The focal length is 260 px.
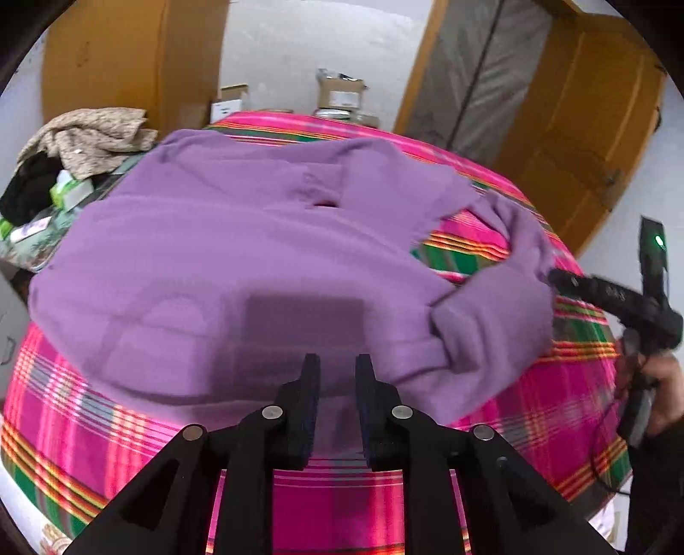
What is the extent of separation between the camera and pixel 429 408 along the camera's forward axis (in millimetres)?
142

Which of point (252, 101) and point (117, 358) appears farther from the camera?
point (252, 101)

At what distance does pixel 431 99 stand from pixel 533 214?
1.238 meters

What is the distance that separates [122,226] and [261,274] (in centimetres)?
16.0

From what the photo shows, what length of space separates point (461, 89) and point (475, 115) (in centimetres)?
21.3

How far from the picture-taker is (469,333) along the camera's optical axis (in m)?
0.165

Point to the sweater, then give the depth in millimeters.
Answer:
(240, 239), 200 millimeters

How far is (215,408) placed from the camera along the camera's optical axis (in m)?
0.122

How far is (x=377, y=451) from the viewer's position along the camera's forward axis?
0.223 feet

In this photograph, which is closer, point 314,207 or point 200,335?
point 200,335

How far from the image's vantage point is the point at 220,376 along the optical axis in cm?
13.7

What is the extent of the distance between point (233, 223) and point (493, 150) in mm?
1967

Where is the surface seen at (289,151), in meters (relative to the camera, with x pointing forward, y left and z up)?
(0.268, 0.059, 0.162)

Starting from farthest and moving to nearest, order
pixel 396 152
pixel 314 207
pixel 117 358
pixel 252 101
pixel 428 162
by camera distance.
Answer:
pixel 252 101 → pixel 428 162 → pixel 396 152 → pixel 314 207 → pixel 117 358

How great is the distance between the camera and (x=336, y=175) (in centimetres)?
24.7

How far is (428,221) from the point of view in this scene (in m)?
0.259

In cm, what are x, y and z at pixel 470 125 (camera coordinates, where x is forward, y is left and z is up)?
(133.2, -86.0, 111.1)

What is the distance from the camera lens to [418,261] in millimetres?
218
